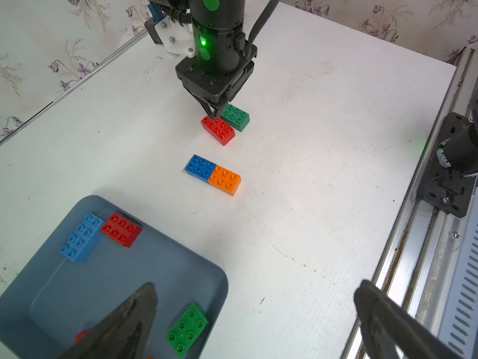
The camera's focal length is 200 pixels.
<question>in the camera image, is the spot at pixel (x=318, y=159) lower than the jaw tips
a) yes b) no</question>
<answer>b</answer>
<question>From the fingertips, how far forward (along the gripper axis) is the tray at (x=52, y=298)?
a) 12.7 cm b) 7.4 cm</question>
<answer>a</answer>
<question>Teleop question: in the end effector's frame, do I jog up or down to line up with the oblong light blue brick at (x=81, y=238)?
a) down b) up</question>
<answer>a</answer>
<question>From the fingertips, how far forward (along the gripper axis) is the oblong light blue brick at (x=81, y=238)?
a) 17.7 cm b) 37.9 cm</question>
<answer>a</answer>
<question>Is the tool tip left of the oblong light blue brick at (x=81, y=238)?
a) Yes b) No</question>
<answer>b</answer>
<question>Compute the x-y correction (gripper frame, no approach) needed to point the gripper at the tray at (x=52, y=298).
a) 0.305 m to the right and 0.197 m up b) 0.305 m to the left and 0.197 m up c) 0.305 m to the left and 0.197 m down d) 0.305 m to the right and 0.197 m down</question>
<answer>c</answer>
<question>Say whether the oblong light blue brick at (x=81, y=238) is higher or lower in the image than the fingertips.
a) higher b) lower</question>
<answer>a</answer>
